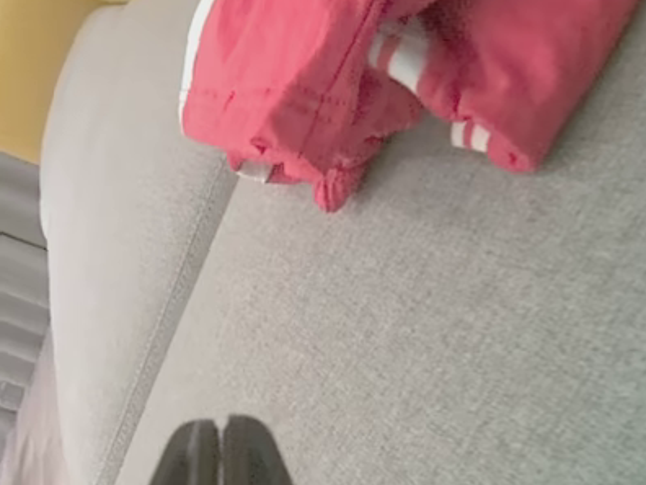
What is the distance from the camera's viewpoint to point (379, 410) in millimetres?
228

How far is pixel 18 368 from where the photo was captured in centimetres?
398.3

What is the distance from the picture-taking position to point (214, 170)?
66.6 centimetres

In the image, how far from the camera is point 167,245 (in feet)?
2.256

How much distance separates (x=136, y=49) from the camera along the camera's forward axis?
1173 millimetres

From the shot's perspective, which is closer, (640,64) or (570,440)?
(570,440)

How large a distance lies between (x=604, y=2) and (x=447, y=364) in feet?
0.296

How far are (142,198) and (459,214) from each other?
1.846ft

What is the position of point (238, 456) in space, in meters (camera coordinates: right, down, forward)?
(-0.010, 0.025, 0.092)

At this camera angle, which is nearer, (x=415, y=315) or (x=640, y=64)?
(x=640, y=64)

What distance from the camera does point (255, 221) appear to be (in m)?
0.383

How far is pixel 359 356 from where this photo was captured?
0.810 ft

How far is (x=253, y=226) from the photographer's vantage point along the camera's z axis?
38.0 centimetres

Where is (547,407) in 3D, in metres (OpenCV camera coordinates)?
(0.049, 0.036, 0.181)

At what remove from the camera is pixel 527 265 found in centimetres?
20.3

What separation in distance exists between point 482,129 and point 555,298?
0.052 metres

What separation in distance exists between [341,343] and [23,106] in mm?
2875

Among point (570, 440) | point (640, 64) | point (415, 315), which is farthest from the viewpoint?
point (415, 315)

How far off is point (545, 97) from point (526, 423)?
75 millimetres

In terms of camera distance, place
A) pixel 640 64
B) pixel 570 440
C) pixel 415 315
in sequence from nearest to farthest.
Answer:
pixel 570 440, pixel 640 64, pixel 415 315

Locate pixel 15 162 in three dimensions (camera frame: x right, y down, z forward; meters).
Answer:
(-1.451, -0.385, 3.750)

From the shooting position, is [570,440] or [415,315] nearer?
[570,440]

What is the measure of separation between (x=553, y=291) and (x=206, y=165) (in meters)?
0.508
